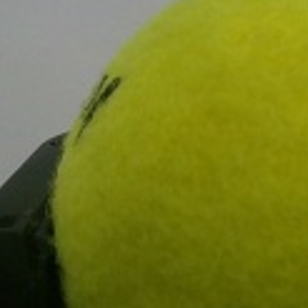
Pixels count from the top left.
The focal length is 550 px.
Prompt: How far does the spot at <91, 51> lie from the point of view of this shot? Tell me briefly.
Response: 7.4 inches.

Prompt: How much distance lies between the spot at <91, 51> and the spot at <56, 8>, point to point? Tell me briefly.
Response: About 0.7 inches.

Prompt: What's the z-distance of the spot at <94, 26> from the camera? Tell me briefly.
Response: Maybe 7.5 inches.

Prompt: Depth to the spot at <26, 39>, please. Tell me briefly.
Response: The spot at <26, 39> sits about 7.3 inches away.

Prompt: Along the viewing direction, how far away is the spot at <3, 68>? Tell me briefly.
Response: About 7.1 inches from the camera.

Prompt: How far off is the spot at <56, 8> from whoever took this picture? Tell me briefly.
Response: It's about 7.5 inches away.

